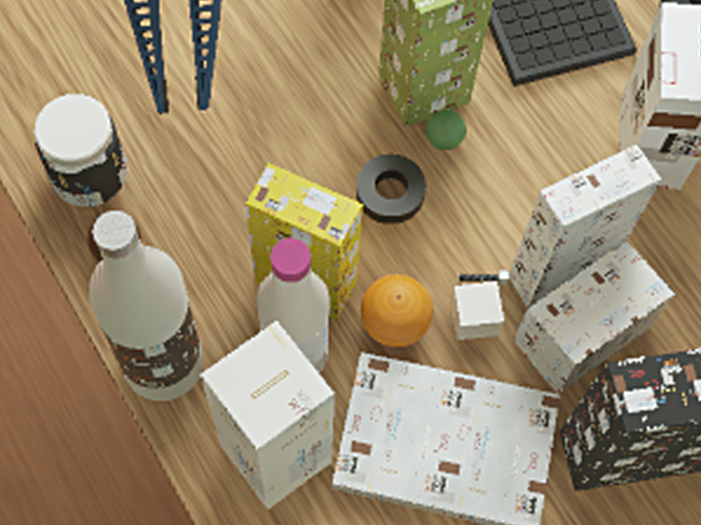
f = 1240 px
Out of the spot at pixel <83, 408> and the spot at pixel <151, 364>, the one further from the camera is the spot at pixel <83, 408>.
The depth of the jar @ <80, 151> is 112.2 cm.
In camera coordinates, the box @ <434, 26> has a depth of 109.5 cm.
